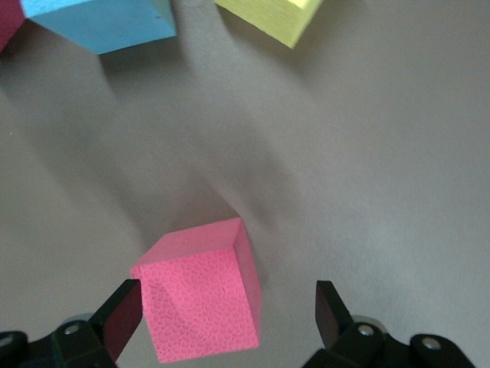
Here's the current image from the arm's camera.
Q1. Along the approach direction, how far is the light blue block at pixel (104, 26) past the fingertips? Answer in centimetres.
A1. 1.9

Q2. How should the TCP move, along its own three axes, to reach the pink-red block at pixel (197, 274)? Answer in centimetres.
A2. left by 1.6, up by 1.6 and back by 0.3

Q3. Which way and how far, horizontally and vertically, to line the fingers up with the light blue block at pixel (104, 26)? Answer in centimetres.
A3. left by 7.2 and up by 15.4

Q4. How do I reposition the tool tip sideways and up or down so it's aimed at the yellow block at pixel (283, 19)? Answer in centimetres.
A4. right by 3.0 and up by 15.3

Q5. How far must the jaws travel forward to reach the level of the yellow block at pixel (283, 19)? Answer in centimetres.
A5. 1.0

